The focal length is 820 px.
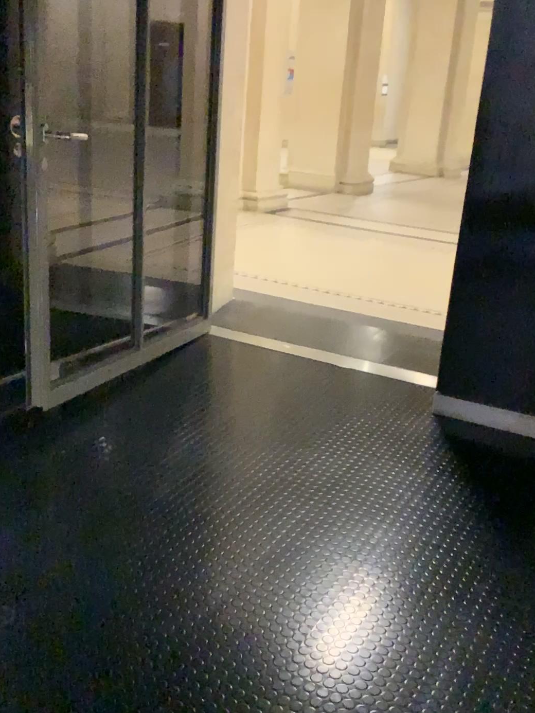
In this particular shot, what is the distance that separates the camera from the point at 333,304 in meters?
4.92

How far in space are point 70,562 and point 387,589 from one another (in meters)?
0.94

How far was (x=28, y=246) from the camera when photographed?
3.03m

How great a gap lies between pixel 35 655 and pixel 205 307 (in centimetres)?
251

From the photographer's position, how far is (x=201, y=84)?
395 centimetres

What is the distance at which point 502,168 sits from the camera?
3.18 metres

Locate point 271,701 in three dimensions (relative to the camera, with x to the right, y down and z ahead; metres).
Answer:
(0.01, 0.82, 1.97)

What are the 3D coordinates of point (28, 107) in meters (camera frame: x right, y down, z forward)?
(-0.84, -0.87, 2.90)

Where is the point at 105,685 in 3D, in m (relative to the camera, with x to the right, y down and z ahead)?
(-0.39, 0.79, 2.00)

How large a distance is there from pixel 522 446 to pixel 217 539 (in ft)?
4.55

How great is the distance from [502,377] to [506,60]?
1.25 m

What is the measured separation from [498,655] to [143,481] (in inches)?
52.6

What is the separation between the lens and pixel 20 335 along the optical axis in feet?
10.4

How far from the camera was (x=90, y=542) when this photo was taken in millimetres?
2549

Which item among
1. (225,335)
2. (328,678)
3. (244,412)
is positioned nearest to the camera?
(328,678)

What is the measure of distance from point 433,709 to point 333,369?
7.16 ft

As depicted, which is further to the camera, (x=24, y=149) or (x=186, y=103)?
(x=186, y=103)

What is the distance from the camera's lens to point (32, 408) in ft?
10.7

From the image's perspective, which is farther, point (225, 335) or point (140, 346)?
point (225, 335)

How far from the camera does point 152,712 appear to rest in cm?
193

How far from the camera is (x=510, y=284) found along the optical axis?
10.8 feet

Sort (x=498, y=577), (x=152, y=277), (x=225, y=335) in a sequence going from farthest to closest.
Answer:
1. (x=225, y=335)
2. (x=152, y=277)
3. (x=498, y=577)
